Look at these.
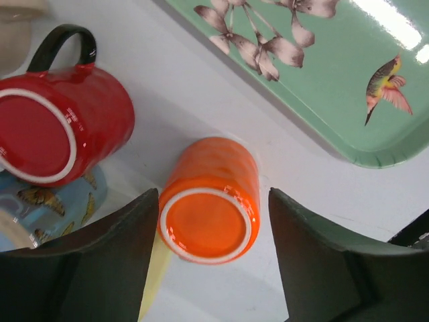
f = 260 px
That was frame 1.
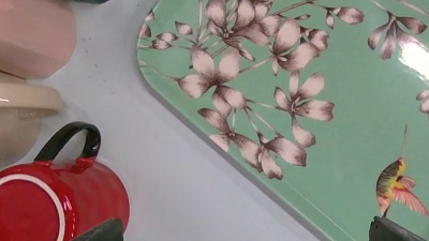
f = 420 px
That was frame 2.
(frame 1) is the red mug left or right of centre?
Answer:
Left.
